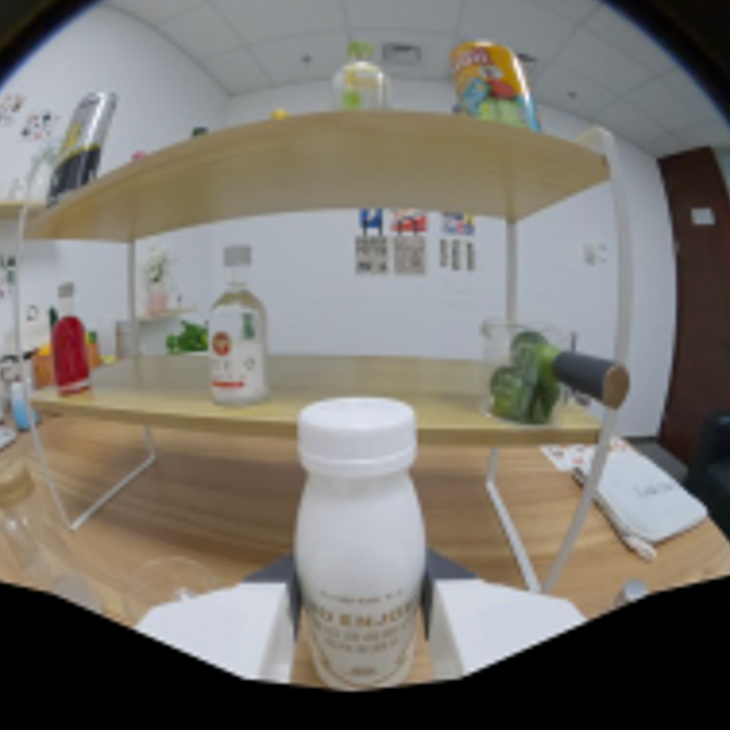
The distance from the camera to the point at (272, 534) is 0.29 meters.
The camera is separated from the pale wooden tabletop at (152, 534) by 0.26 meters.
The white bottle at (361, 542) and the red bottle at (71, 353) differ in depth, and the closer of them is the white bottle.
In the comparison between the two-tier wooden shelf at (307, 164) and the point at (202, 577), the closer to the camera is the point at (202, 577).
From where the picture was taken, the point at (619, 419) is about 2.03 meters away.
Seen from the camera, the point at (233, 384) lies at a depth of 0.19 meters.
